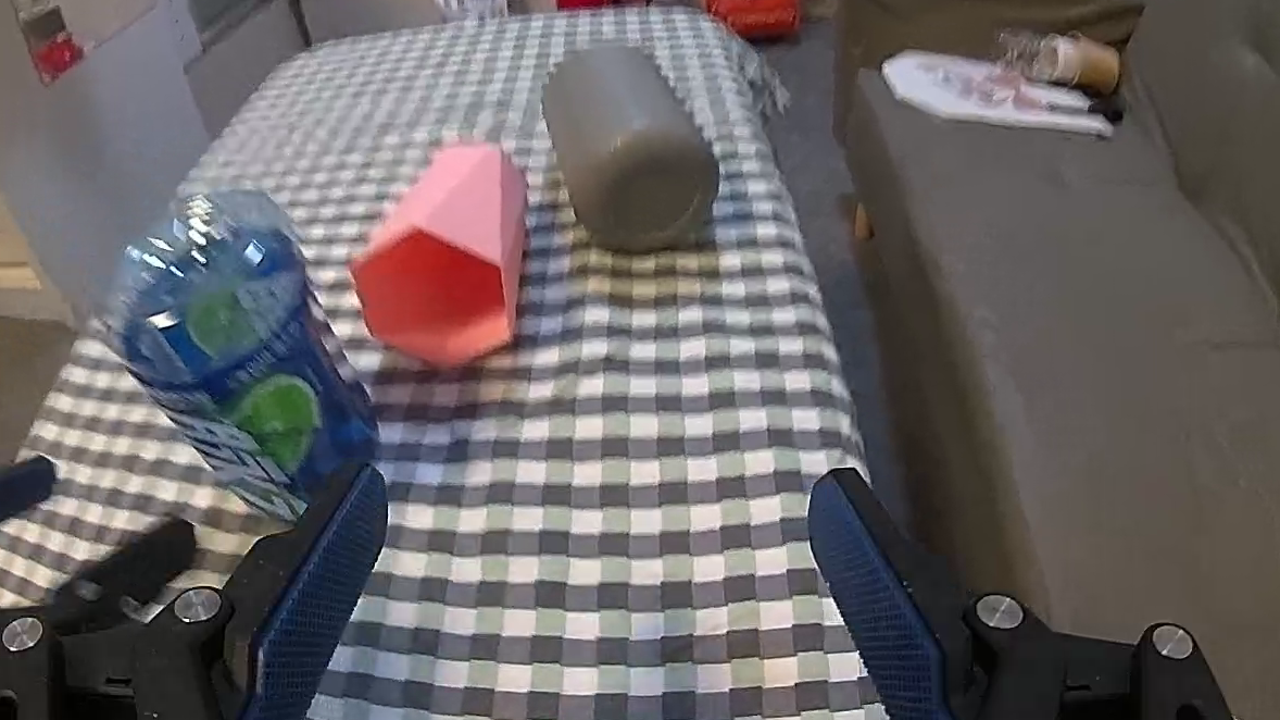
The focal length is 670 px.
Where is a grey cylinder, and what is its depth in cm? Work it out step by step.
Pixel: (640, 168)
Endpoints: (560, 171), (697, 126)
Span in pixels = √((697 − 560)² + (171 − 126)²) = 144 px
Physical span ≈ 6.4 cm
Distance from the camera = focal length × physical span / span in pixels = 670 × 6.4 / 144 = 29.8 cm
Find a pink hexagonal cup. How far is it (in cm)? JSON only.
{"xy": [435, 275], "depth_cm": 24.8}
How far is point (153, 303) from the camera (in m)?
0.162
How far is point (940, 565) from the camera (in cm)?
8.0
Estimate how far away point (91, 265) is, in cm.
109.0
